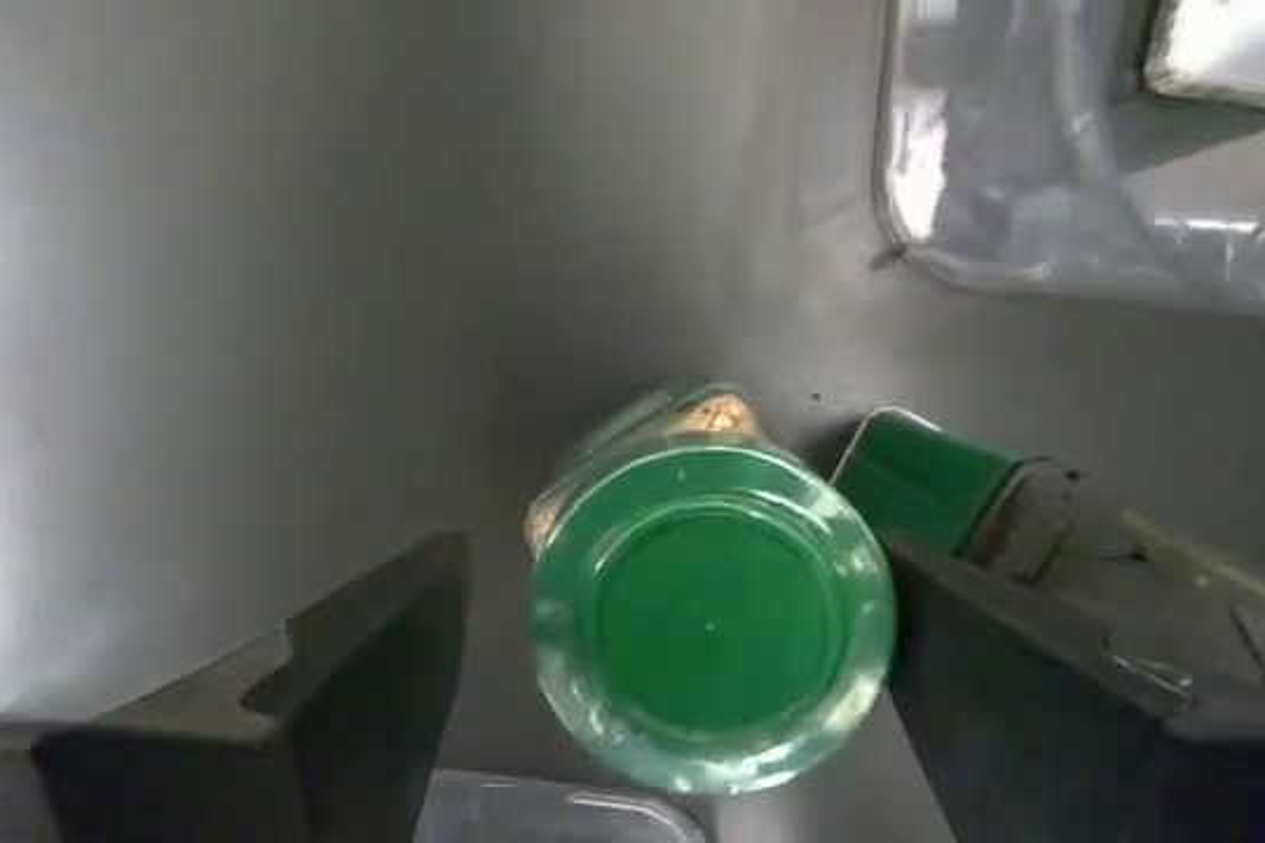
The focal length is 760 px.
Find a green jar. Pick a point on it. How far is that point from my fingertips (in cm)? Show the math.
Where the fingertips would meet: pixel (670, 560), depth ≈ 11.0 cm
Green jar: pixel (715, 595), depth ≈ 9.2 cm
Forward = object depth - fingertip depth = 9.2 - 11.0 = -1.8 cm
Right of the fingertips ≈ 0.4 cm
Down from the fingertips ≈ 0.1 cm
Total distance = √(forward² + right² + down²) = √((-1.8)² + 0.4² + 0.1²) = 1.8 cm
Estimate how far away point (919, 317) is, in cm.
19.1
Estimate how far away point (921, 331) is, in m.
0.191
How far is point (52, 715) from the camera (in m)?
0.221
